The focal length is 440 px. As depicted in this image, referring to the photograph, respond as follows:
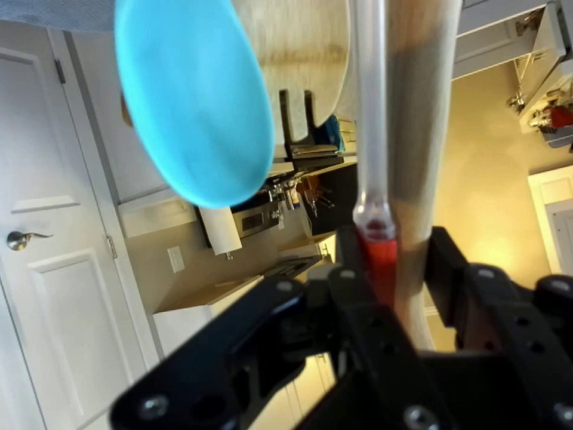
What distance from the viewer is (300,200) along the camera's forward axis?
11.938ft

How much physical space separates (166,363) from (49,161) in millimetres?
1993

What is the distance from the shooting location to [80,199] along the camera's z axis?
1920 mm

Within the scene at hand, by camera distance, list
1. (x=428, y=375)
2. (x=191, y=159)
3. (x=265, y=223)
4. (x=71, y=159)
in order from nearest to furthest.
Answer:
(x=428, y=375) → (x=191, y=159) → (x=71, y=159) → (x=265, y=223)

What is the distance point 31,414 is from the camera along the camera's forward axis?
1574 mm

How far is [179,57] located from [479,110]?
4089 mm

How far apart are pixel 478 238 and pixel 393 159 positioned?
13.681 ft

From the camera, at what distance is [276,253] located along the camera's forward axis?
10.586 ft

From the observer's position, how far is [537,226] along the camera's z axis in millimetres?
3690

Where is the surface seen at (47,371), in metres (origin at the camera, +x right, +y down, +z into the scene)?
(-0.858, 0.564, 1.643)

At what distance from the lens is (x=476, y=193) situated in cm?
386.4

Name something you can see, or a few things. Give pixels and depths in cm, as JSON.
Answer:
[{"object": "slotted turner", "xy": [302, 45], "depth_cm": 18.0}, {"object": "spoon", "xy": [199, 101], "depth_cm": 14.7}]

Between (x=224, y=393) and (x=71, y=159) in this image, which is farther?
(x=71, y=159)

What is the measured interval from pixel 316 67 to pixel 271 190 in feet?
9.362

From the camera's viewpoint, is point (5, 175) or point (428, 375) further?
point (5, 175)

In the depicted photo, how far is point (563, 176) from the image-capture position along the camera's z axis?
3.523 m

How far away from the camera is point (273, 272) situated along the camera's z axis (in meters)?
2.933

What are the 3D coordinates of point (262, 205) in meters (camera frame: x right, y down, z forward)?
(-0.164, -0.065, 3.061)
